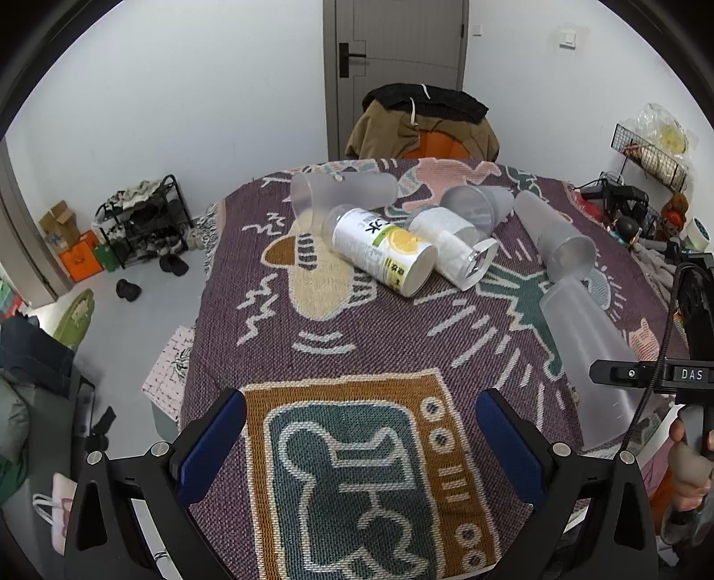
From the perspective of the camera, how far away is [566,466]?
5.4 centimetres

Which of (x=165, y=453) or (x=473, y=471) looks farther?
(x=473, y=471)

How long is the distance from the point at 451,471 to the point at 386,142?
108.3 centimetres

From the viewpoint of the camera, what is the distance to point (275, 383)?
0.236 metres

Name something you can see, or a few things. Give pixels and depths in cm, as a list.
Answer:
- purple woven patterned cloth [357,357]: 25.3 cm
- lemon label [384,250]: 27.2 cm
- white label [451,246]: 28.0 cm

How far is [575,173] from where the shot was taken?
78.2cm

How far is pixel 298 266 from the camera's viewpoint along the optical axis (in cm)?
33.2

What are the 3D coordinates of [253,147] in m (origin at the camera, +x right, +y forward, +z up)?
(-0.658, 1.404, 1.013)

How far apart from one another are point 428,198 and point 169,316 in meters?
1.416

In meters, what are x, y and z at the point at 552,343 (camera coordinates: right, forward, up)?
(0.224, 0.261, -0.039)

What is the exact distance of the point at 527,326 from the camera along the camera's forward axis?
278 mm

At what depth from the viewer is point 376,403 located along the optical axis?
22.5 centimetres

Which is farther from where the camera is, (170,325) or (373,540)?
(170,325)

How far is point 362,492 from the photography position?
0.580ft

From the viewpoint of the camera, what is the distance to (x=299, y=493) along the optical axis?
0.175 metres

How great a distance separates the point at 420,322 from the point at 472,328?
5.9cm

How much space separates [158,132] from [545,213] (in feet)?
6.392

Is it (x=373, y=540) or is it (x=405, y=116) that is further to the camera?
(x=405, y=116)
